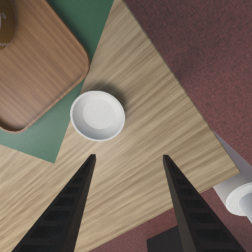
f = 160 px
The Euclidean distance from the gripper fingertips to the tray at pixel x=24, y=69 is 18.8 cm.
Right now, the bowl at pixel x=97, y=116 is 11.8 cm from the gripper tips.
